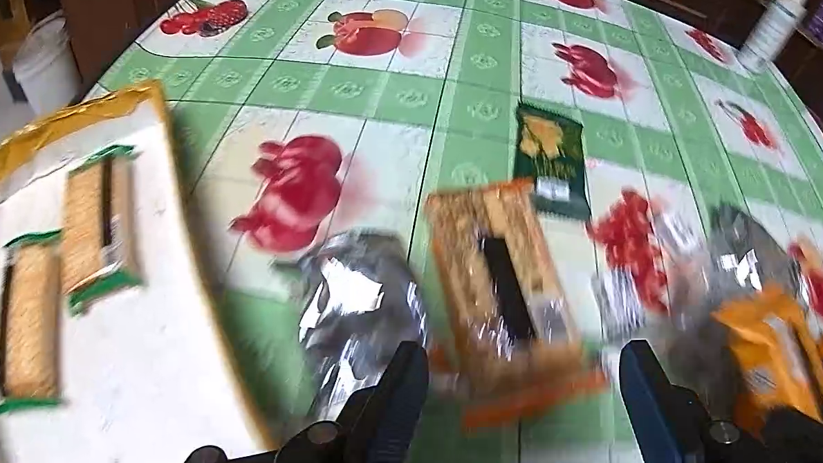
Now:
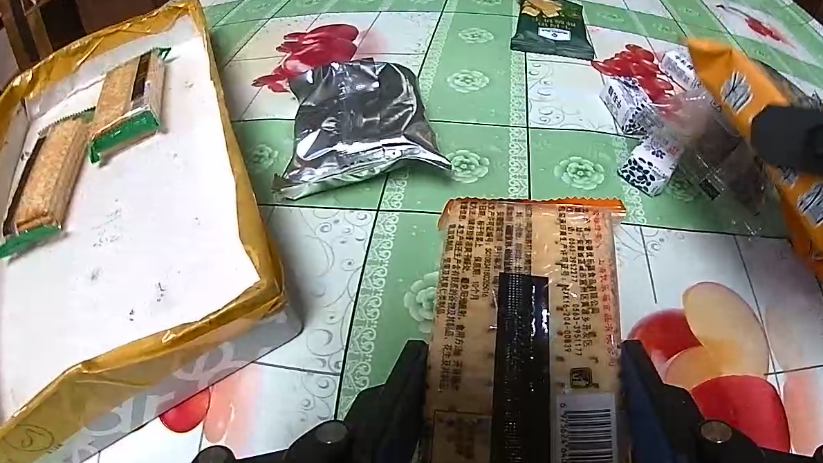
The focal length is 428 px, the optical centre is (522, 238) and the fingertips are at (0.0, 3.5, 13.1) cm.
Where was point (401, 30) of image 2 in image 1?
[389, 158]
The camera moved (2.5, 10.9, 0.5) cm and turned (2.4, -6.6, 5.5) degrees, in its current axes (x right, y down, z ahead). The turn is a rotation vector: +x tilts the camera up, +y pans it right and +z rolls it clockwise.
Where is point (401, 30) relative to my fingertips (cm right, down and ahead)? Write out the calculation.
Match in image 1: (389, 158)
Lens distortion: too large to triangulate
Depth by eye: about 25.7 cm
Right of the camera: about -8.2 cm
Down from the camera: about -14.1 cm
Offset = (right, down, depth) - fingertips = (-8.2, -14.1, 25.7) - (0.0, 3.5, 13.1) = (-8.2, -17.6, 12.6) cm
Would closing now pinch that exact spot? no
